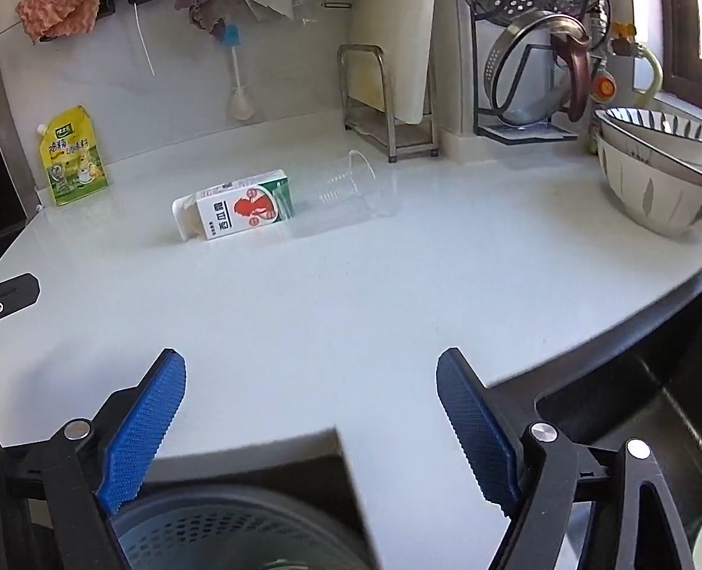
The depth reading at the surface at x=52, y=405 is 203 millimetres.
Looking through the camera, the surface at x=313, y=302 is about 287 millimetres away.
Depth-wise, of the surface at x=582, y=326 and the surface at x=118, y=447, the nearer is the surface at x=118, y=447.
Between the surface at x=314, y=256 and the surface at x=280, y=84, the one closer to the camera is the surface at x=314, y=256.
